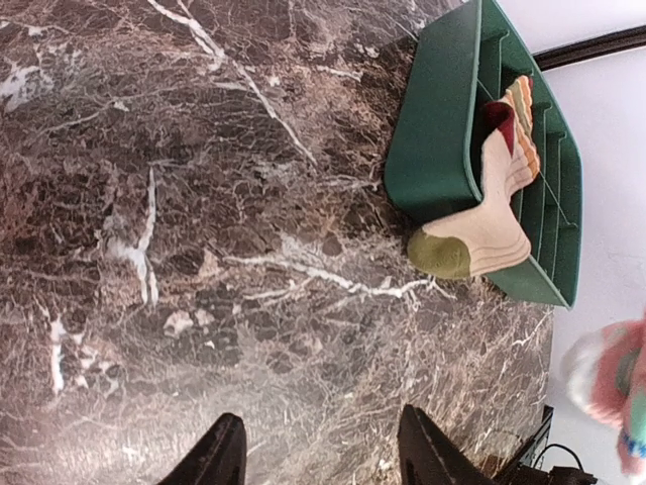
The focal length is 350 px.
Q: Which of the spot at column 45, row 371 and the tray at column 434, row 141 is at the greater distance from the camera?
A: the tray at column 434, row 141
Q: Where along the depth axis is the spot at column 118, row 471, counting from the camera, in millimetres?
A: 146 millimetres
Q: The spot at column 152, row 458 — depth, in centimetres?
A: 15.8 centimetres
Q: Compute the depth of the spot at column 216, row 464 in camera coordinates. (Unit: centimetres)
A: 6.3 centimetres
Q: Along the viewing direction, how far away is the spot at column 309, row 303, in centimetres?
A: 22.2 centimetres
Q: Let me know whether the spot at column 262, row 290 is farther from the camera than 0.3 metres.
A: no
